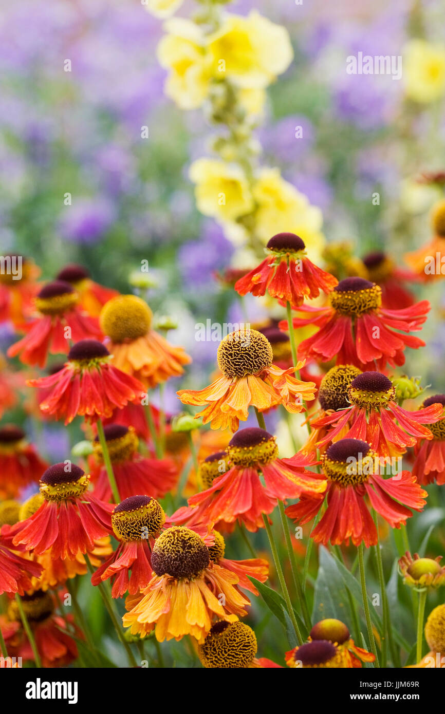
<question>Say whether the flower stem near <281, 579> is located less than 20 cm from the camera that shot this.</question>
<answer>no</answer>
